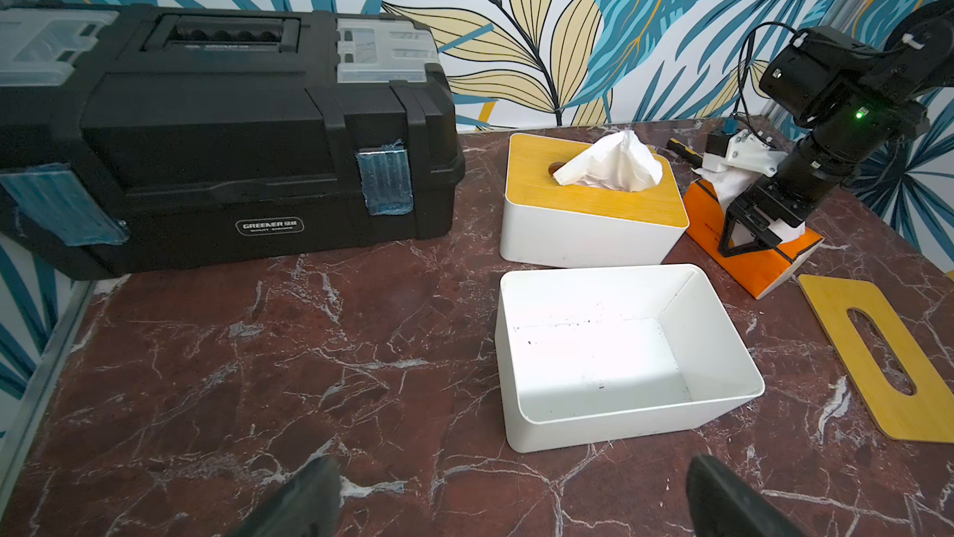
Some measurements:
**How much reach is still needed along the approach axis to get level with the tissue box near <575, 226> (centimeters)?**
32.4

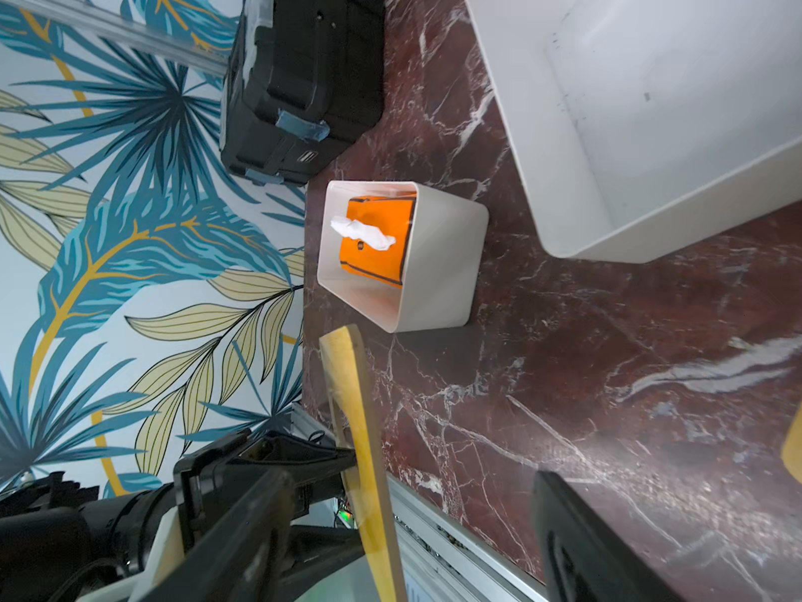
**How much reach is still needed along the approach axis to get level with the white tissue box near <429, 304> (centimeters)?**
22.3

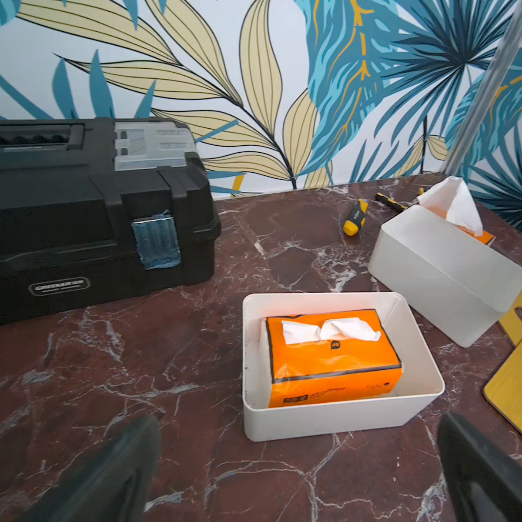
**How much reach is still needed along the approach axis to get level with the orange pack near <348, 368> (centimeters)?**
17.3

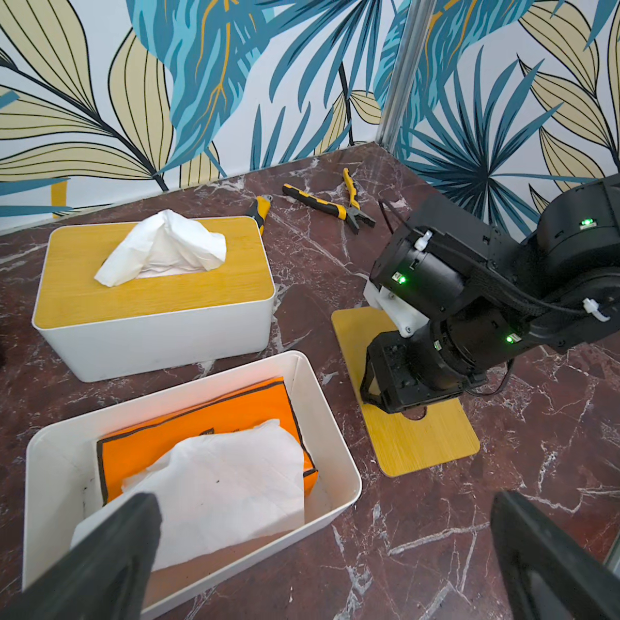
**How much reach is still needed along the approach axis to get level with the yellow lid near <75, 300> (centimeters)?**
22.1

